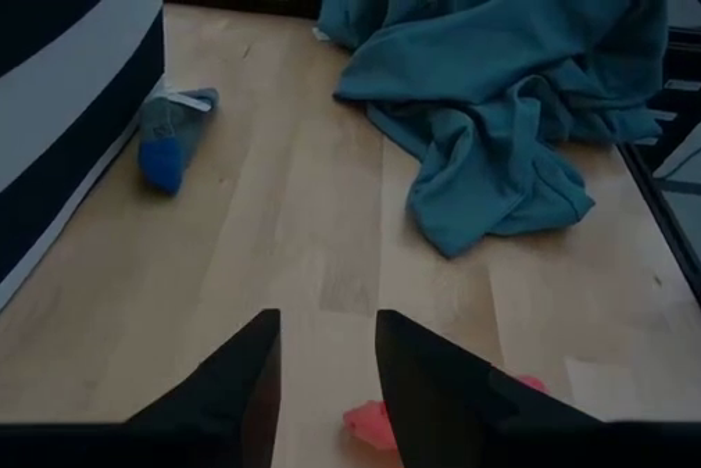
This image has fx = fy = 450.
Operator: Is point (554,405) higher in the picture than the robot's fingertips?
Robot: No
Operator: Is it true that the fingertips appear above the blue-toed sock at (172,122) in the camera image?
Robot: No
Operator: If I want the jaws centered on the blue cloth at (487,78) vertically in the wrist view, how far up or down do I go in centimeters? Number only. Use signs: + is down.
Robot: -6.8
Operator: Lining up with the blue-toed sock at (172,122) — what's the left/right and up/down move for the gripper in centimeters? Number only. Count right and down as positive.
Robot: [-11.2, -3.0]
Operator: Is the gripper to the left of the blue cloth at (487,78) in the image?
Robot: Yes
